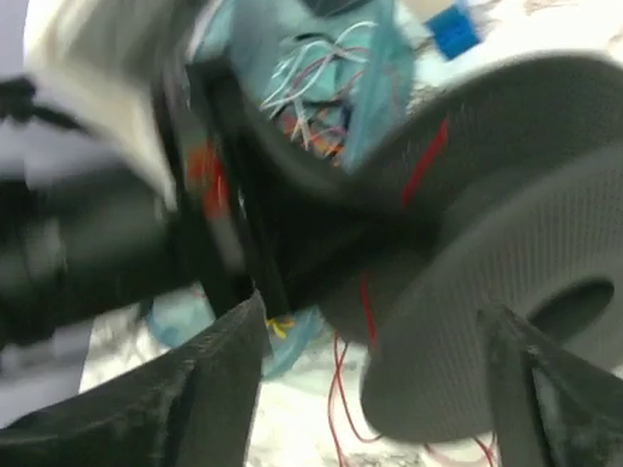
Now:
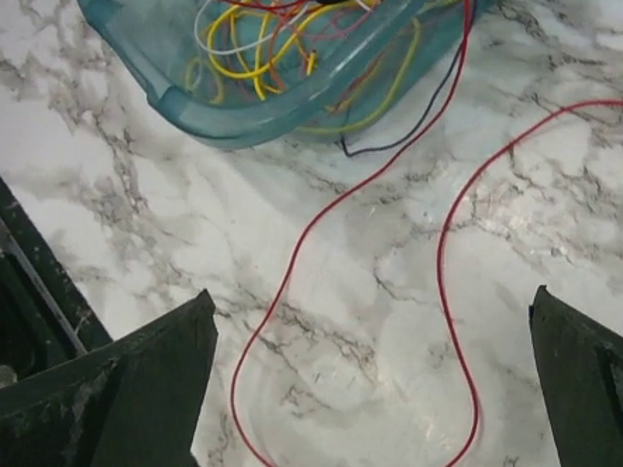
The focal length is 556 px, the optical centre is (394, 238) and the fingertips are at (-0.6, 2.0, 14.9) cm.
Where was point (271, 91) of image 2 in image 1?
[285, 326]
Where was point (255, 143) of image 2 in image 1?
[291, 364]
